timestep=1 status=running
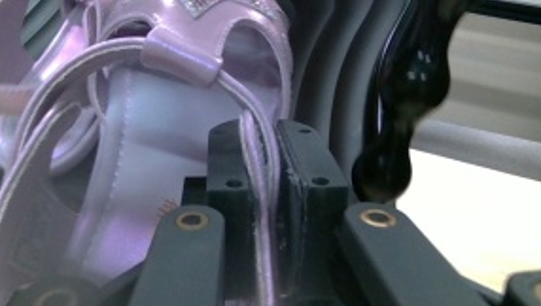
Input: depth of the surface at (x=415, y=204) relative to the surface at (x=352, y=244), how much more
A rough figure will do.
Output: About 336 mm.
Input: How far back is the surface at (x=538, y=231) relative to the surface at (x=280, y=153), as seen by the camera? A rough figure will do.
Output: The surface at (x=538, y=231) is farther by 309 mm.
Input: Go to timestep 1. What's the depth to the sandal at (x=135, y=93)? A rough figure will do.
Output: 116 mm.
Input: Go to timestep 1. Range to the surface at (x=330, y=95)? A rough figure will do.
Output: It's about 229 mm away.
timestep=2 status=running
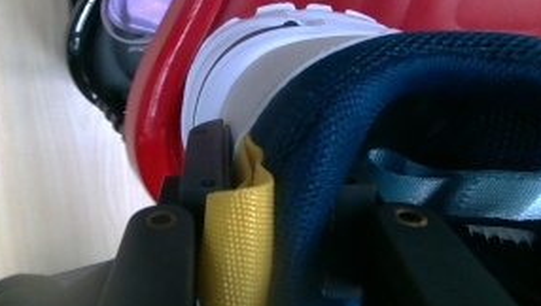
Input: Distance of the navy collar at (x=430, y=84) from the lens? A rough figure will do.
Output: The depth is 90 mm.
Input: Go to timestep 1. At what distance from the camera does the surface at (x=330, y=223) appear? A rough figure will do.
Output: It's about 80 mm away.
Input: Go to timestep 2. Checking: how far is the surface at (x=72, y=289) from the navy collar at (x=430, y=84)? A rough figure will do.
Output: 79 mm or so.
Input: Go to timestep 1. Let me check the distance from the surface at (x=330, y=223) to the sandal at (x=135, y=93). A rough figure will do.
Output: ~70 mm
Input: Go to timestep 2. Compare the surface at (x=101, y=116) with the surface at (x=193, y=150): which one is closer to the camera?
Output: Should be the surface at (x=193, y=150).
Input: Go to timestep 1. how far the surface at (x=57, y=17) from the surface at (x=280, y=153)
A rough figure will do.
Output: I'd say 229 mm.
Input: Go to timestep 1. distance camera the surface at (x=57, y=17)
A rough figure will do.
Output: About 251 mm.
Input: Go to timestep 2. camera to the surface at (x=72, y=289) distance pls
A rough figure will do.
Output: Maybe 62 mm.
